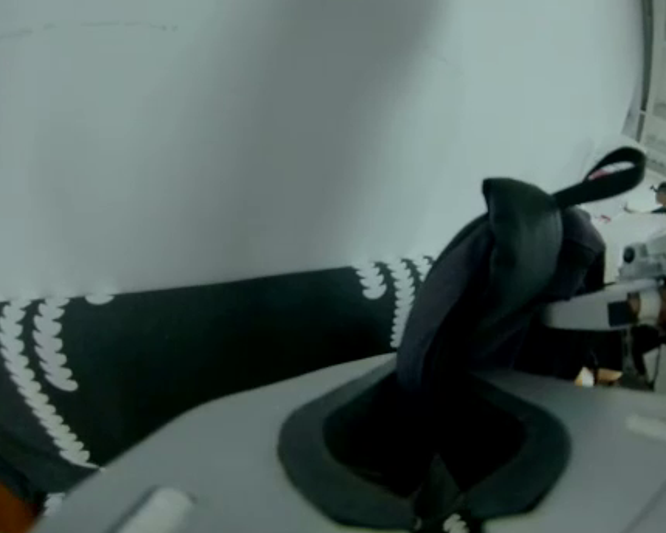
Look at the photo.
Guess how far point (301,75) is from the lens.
Around 23.4 cm.
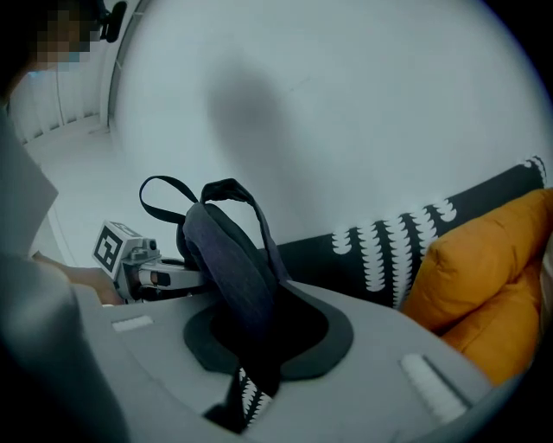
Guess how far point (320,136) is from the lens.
Around 26.1 cm.
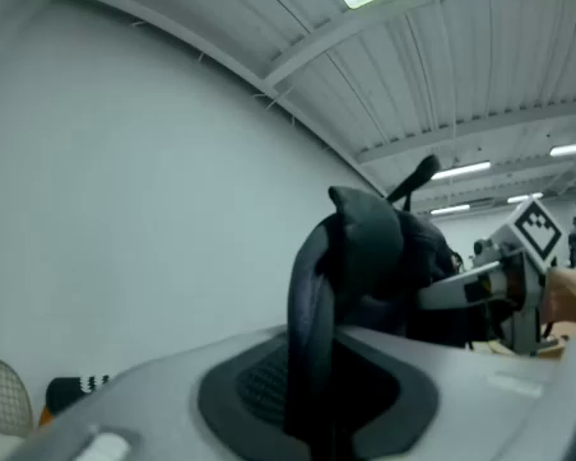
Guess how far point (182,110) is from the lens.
Around 132.9 cm.
